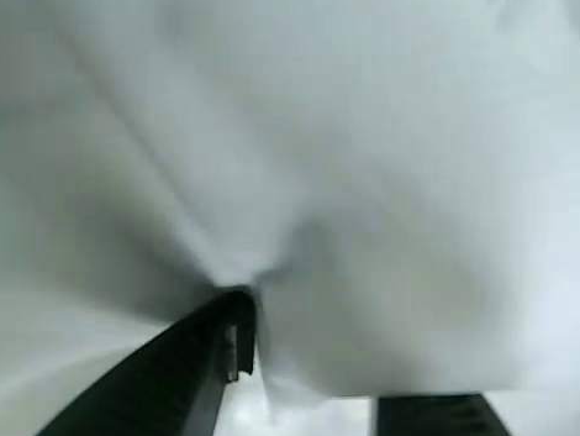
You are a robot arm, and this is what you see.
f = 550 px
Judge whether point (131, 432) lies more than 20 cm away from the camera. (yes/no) No
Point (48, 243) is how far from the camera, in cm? Approx. 12 cm
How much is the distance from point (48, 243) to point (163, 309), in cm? Approx. 3 cm
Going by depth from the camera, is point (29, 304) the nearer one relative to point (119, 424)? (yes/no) No
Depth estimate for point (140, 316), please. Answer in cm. Approx. 13 cm
